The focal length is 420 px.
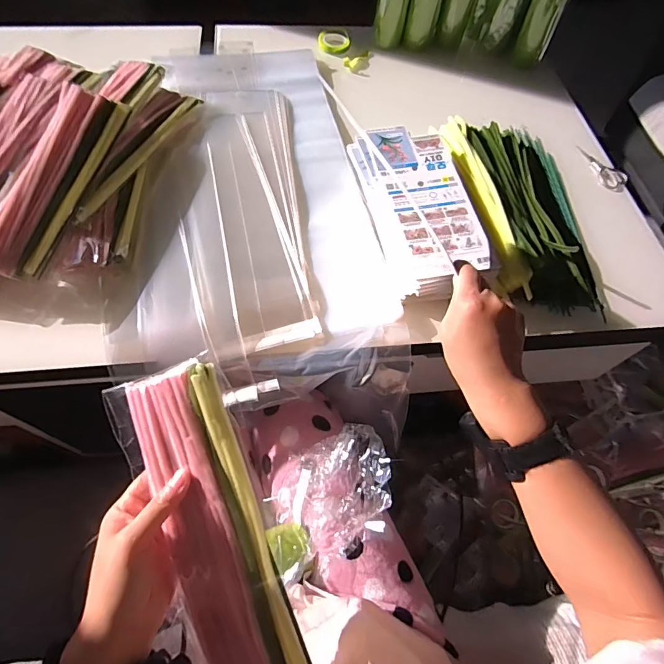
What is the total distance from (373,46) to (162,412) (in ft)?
2.928

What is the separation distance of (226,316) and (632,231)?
641 mm

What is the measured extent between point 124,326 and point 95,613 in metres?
0.321

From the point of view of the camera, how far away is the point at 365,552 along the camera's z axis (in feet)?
1.596

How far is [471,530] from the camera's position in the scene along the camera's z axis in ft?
2.616

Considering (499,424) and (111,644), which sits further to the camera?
(499,424)

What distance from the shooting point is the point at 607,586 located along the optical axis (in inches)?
12.27

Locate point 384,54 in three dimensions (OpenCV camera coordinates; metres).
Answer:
(0.110, -0.584, 0.882)

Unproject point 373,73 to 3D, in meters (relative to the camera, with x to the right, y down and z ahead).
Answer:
(0.082, -0.514, 0.835)

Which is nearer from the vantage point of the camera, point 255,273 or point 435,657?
point 435,657

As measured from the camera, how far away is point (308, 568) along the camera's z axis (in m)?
0.495

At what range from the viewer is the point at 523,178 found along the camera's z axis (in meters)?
0.654

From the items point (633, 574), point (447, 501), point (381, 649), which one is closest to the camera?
point (633, 574)

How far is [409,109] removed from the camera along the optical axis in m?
0.809

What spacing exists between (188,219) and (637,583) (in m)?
0.616

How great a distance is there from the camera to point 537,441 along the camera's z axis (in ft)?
1.111

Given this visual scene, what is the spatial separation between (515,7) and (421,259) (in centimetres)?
66.2

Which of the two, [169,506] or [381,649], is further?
[381,649]

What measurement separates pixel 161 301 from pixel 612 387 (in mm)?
1020

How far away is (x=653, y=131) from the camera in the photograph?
1.195 meters

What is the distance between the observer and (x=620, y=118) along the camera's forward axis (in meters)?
1.344

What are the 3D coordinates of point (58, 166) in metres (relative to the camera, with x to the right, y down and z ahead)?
(-0.354, -0.214, 0.542)

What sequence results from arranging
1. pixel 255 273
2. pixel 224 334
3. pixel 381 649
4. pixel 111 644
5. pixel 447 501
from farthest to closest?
pixel 447 501 → pixel 255 273 → pixel 224 334 → pixel 381 649 → pixel 111 644
